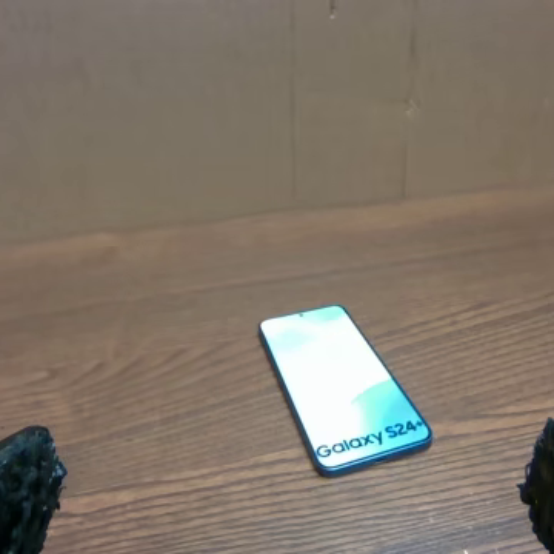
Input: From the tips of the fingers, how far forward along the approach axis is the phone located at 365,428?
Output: 167 mm
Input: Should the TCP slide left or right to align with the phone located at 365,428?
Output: Right
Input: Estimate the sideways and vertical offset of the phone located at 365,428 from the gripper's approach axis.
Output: Right: 39 mm, down: 148 mm
